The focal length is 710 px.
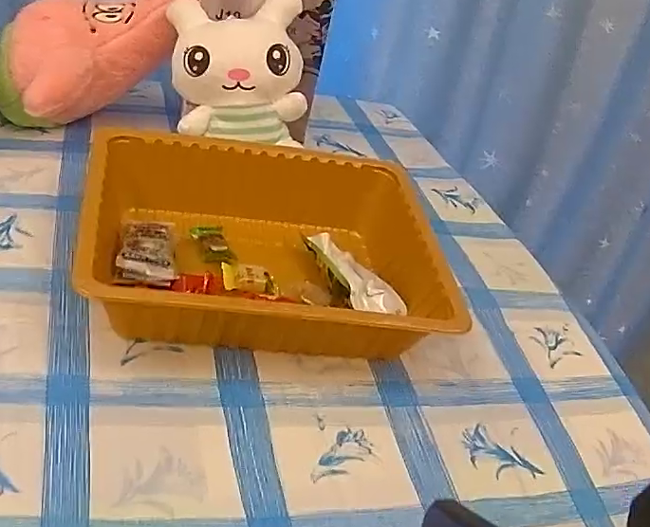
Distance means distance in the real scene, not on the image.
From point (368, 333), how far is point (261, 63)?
0.283m

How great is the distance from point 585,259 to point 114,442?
0.952 meters

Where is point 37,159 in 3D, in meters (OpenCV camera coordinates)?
(-0.272, -0.104, 0.636)

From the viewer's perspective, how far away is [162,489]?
386 mm

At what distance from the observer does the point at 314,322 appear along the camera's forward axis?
0.477 metres

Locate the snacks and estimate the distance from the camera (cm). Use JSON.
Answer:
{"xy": [240, 274], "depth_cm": 54.1}

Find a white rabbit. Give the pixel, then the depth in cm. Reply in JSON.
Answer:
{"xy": [237, 61], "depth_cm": 62.6}

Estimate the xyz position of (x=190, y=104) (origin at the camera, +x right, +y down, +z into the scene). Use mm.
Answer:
(-130, -159, 683)

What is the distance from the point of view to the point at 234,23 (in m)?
0.637

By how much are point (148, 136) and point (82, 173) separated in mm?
104

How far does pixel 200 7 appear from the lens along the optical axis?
2.170ft

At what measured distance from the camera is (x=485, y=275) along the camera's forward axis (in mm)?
663

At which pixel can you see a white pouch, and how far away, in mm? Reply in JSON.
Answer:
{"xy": [361, 281], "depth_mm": 550}

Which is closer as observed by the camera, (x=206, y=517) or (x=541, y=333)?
(x=206, y=517)

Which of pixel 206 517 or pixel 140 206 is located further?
pixel 140 206

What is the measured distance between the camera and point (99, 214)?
0.483 metres

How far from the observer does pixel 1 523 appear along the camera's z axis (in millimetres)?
334

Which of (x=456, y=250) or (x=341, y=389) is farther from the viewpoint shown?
(x=456, y=250)

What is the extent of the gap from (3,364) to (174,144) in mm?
240

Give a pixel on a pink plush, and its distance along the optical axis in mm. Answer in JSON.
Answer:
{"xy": [84, 46], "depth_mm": 654}

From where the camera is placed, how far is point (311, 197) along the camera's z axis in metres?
0.627

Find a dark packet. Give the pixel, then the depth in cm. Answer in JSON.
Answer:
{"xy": [144, 252], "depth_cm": 50.3}
